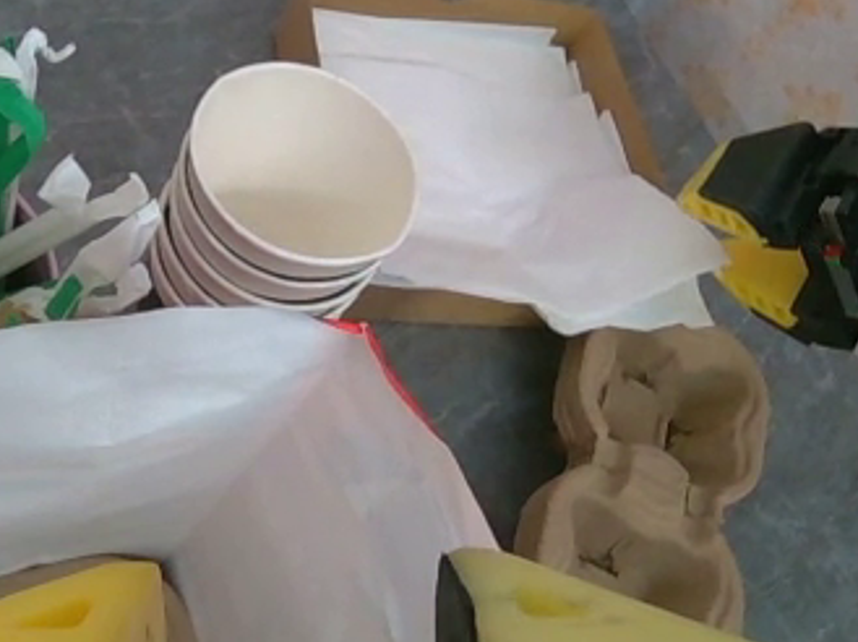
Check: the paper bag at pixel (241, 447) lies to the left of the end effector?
Yes
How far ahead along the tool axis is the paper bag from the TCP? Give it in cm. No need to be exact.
16 centimetres
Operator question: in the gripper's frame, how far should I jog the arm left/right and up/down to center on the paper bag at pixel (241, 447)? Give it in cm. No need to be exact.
2 centimetres to the left, then 11 centimetres down
